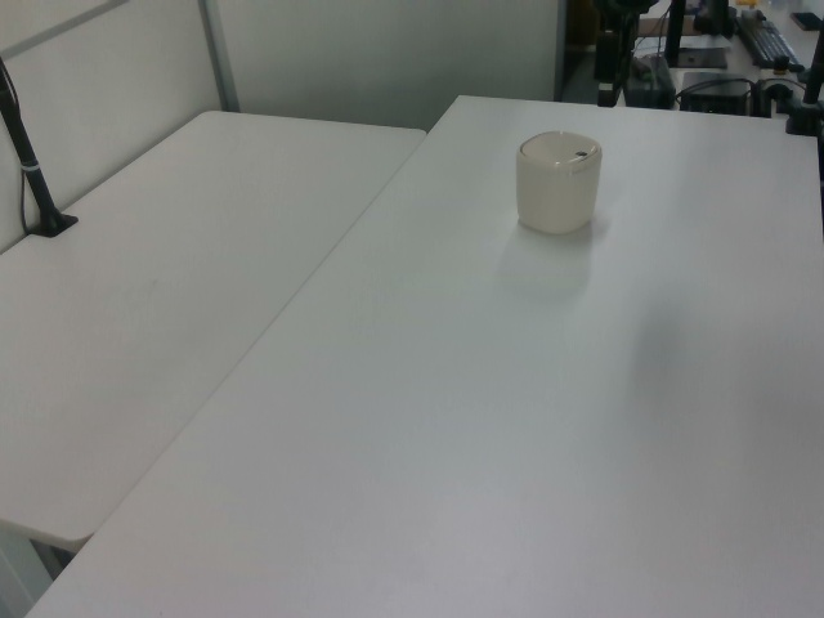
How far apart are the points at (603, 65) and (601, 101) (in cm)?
4.5
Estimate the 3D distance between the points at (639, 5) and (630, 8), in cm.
1.1
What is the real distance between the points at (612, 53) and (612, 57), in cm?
0.5
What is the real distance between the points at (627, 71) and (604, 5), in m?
0.138
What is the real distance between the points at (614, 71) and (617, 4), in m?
0.077
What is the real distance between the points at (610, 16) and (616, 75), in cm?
7.0
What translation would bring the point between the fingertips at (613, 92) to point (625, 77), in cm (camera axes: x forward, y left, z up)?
2.7, -2.3, 2.7
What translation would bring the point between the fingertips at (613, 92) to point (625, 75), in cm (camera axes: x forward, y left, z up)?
2.5, -2.2, 3.0
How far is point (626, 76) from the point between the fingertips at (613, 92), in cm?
4.5
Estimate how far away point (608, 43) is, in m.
0.939
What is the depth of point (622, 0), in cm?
93.4
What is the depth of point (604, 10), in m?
0.952
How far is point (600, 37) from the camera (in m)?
0.939
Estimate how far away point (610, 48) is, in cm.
94.1
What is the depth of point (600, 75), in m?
0.963
